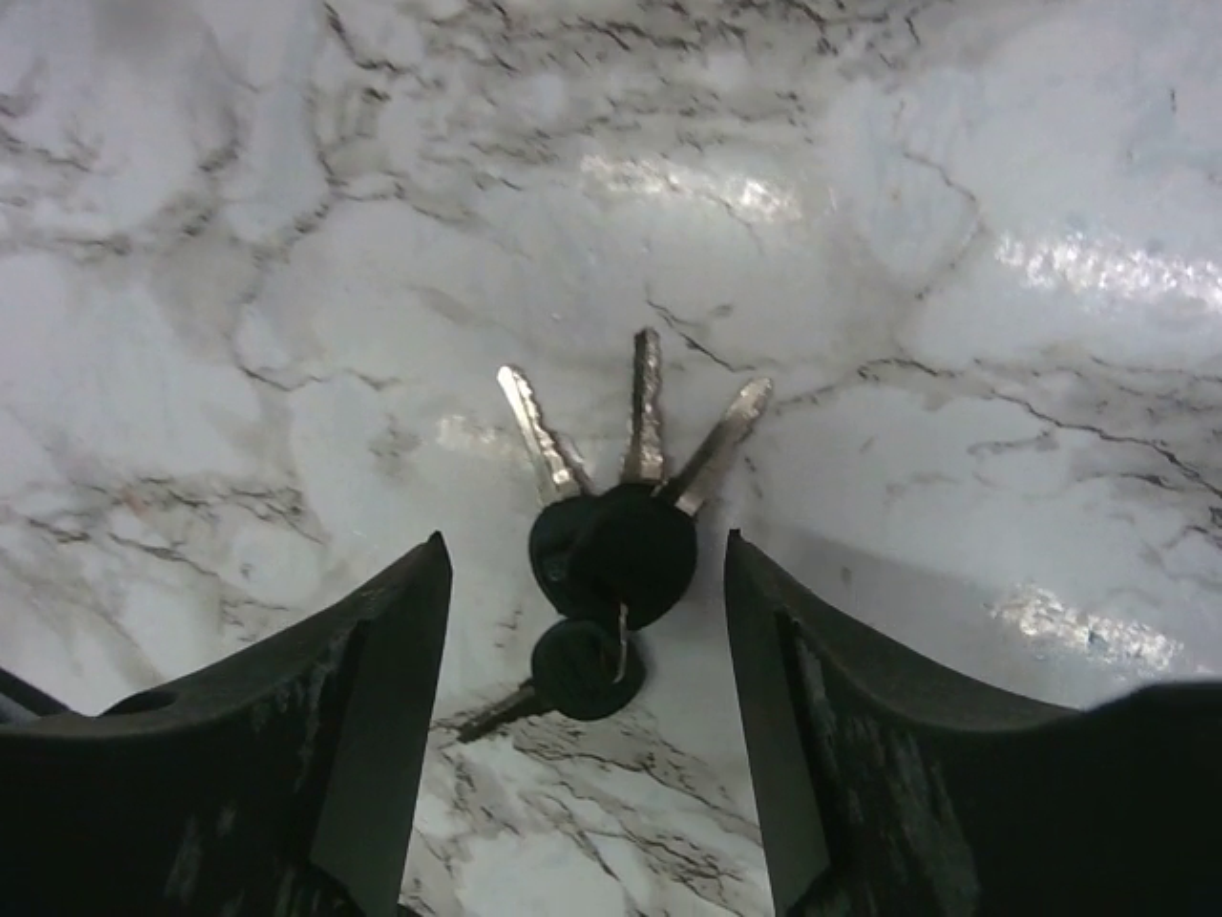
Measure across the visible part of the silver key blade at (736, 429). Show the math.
Real size ~ 3.5 cm
Opposite edges: (676, 503), (773, 385)
Size in the image = sqrt((773 - 676)**2 + (503 - 385)**2) = 153 px
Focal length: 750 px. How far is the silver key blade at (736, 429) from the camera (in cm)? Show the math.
Distance = focal length * real size / size in the image = 750 * 3.5 / 153 = 17.2 cm
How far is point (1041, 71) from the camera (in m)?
0.137
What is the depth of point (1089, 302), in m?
0.141
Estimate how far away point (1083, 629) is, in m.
0.151
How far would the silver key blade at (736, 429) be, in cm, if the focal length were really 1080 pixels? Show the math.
Distance = focal length * real size / size in the image = 1080 * 3.5 / 153 = 24.7 cm
